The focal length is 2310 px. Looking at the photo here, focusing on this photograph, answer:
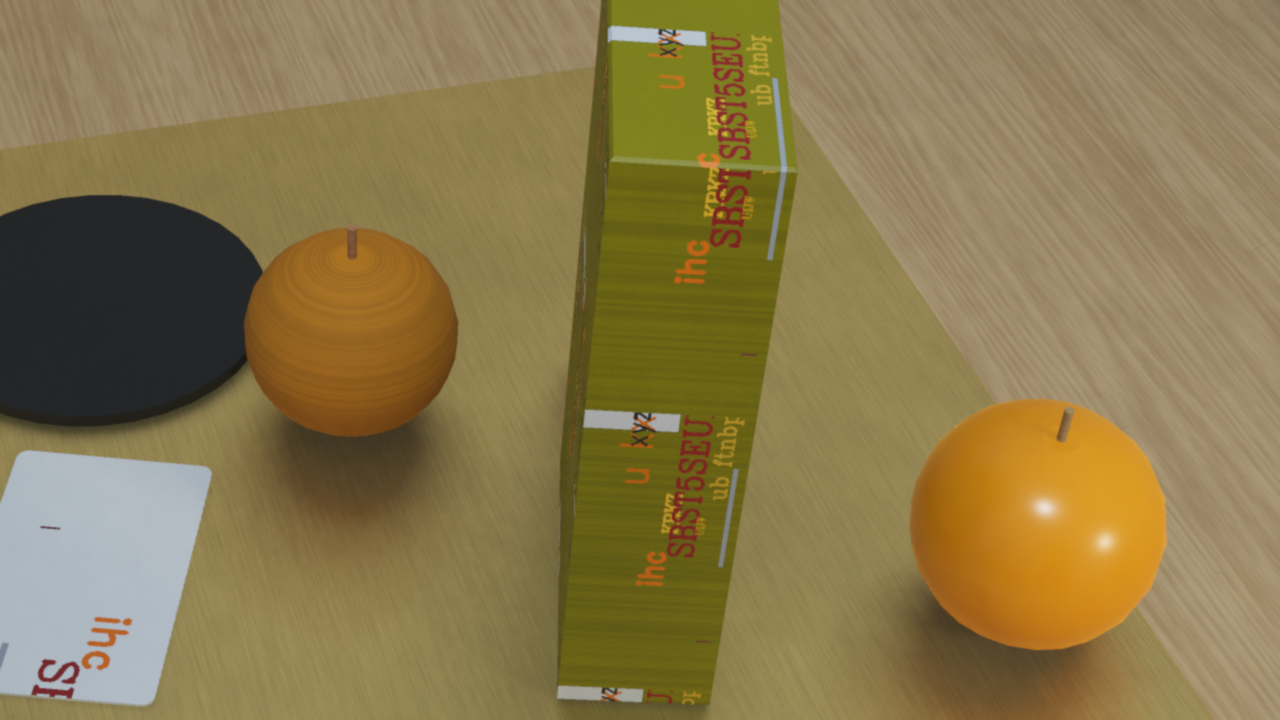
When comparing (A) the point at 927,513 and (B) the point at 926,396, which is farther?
(B) the point at 926,396

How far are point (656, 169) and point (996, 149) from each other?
1.409 metres

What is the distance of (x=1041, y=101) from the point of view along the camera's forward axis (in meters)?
1.911

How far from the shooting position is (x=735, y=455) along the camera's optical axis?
536mm

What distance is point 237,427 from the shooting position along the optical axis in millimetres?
658

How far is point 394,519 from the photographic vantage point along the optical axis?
63.6cm

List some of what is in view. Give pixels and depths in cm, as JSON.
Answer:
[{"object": "coaster", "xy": [117, 309], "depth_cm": 68.5}, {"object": "card", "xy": [93, 573], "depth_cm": 61.1}]

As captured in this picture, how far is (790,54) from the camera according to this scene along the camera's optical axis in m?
1.931

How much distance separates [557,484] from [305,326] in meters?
0.085

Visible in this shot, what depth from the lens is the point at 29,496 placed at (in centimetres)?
63.0

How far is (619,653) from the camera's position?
22.91 inches

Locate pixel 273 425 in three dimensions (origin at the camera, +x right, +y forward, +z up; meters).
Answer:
(-0.105, 0.660, -0.019)

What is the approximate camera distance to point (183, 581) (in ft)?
2.007

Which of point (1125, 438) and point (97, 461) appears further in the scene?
point (97, 461)

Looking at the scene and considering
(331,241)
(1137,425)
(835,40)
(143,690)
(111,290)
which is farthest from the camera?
(835,40)

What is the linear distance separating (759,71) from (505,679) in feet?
0.597

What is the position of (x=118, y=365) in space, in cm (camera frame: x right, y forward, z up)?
(-15.1, 66.7, -0.2)

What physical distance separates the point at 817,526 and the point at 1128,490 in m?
0.097
